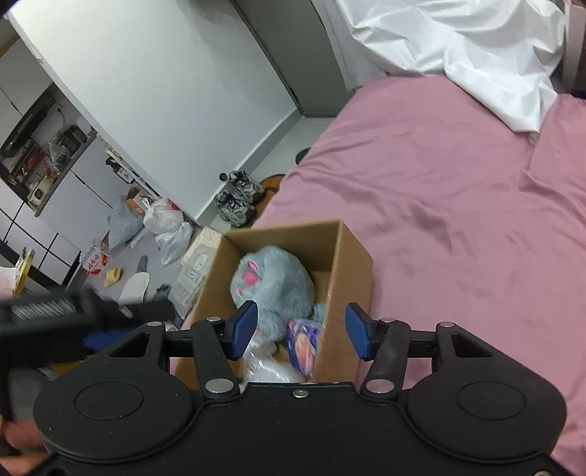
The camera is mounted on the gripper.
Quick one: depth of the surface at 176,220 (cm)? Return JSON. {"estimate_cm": 120.4}
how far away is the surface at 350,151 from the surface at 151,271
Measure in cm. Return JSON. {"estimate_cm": 129.1}
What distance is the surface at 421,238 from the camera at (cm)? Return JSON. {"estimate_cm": 27.3}
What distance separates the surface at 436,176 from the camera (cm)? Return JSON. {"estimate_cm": 30.5}
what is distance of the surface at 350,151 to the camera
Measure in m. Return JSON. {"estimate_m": 0.409}
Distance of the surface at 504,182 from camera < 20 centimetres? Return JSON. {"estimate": false}
